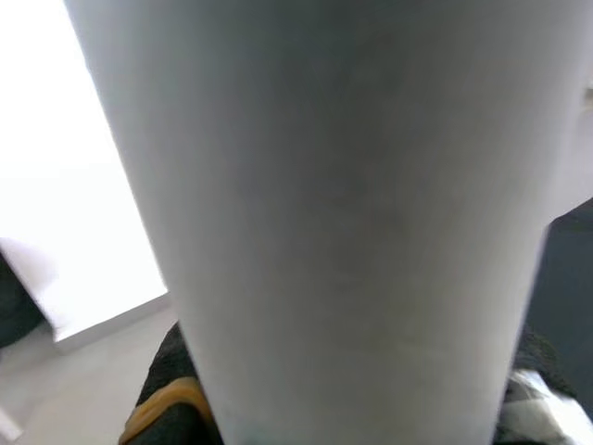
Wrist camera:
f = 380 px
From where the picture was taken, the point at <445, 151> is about 3.8 cm away.
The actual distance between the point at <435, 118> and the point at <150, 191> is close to 3.5 cm.
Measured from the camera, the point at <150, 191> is 4.8 cm away.
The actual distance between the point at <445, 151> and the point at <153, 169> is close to 3.4 cm.
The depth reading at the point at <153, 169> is 4.6 cm.
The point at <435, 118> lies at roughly 3.6 cm from the camera.
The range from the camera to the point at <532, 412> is 5.5 cm.
